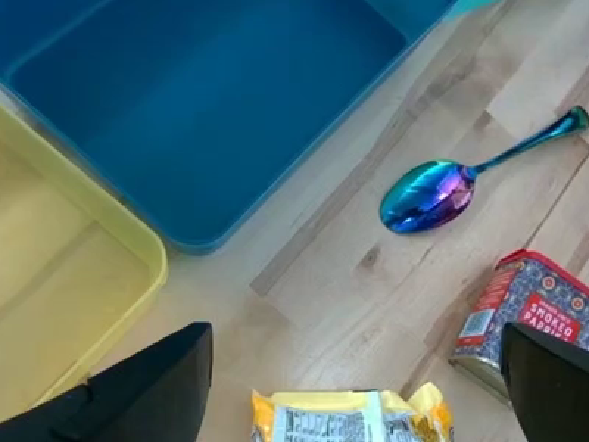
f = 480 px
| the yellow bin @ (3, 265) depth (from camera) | 26.5 centimeters |
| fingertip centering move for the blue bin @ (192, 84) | 9.3 centimeters left; 5.6 centimeters up |
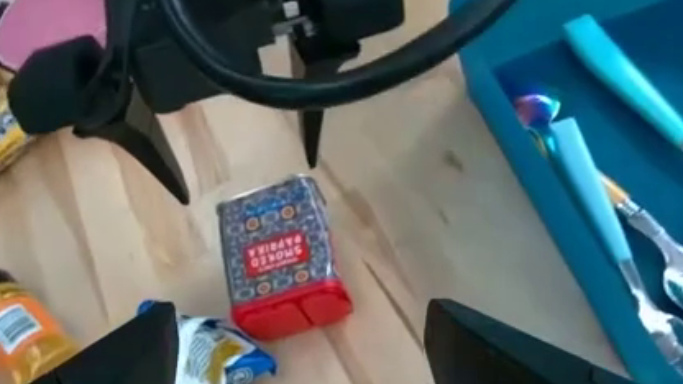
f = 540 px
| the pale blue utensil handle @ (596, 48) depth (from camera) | 33.0 centimeters |
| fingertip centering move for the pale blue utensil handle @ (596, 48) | 19.6 centimeters right; 5.1 centimeters up |
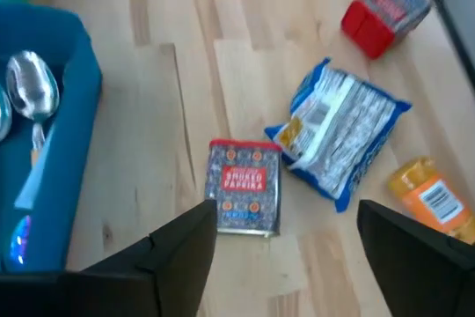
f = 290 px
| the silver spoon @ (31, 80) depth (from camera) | 26.2 centimeters |
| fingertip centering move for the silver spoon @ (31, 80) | 22.7 centimeters left; 3.6 centimeters up |
